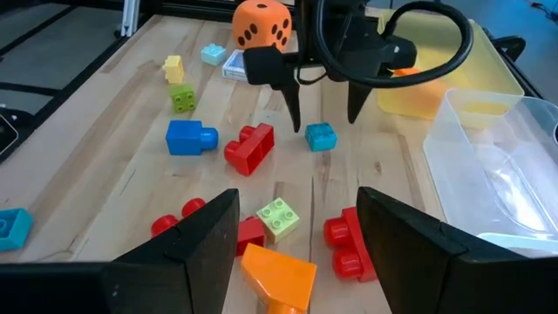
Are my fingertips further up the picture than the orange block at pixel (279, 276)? yes
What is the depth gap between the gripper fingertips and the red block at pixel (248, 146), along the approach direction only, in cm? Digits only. 21
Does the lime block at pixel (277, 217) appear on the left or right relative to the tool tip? left
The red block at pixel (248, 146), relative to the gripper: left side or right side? left
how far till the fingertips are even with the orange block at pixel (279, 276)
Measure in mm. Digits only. 87
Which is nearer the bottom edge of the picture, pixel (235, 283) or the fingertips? pixel (235, 283)
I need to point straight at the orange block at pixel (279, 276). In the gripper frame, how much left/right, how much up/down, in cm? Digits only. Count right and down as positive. -1, 12
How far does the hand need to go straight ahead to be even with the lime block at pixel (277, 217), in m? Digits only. 0.15
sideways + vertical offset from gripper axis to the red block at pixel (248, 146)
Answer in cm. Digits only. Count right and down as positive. -4, 5
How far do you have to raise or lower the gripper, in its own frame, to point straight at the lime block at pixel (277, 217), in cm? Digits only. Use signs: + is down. 10
